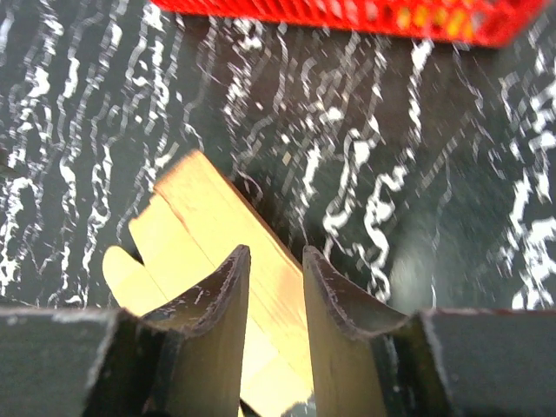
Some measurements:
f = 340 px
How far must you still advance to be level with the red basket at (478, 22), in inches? 8.5 inches.
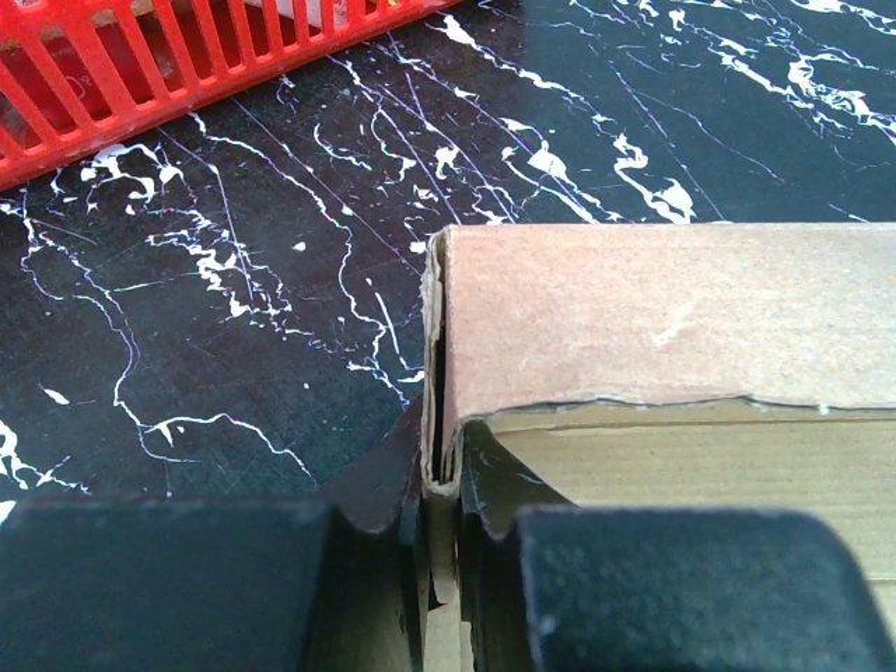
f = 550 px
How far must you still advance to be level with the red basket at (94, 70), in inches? 5.1 inches.
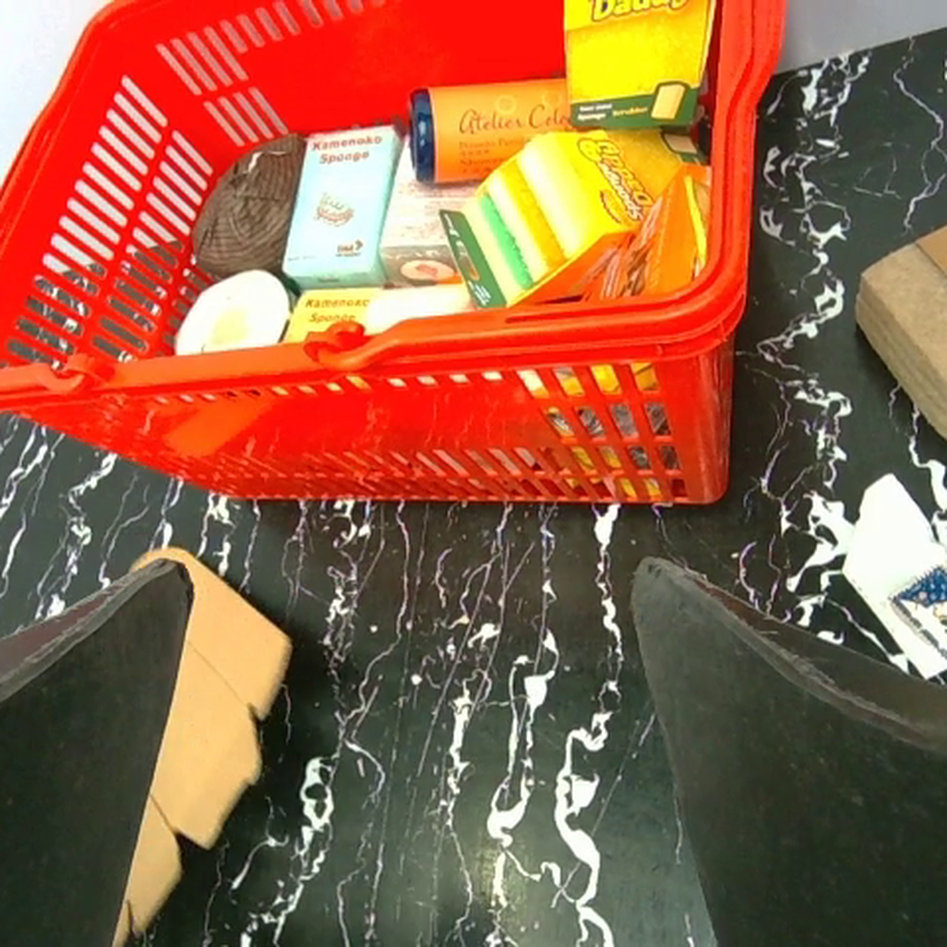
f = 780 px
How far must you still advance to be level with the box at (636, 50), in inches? 13.9 inches.
